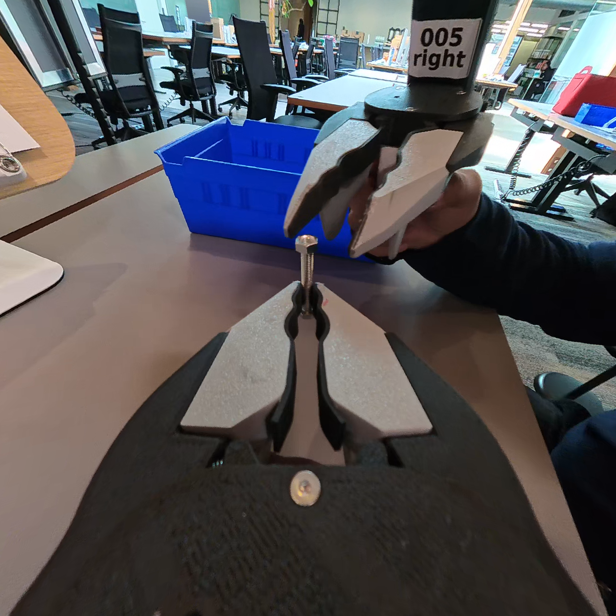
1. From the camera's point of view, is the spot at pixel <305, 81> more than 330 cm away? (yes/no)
No
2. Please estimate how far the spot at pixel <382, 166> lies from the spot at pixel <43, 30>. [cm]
Roughly 84.9 cm
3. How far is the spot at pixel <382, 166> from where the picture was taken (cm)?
Roughly 18.0 cm
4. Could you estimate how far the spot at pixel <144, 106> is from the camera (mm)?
Roughly 2481 mm
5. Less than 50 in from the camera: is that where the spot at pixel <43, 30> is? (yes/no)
Yes
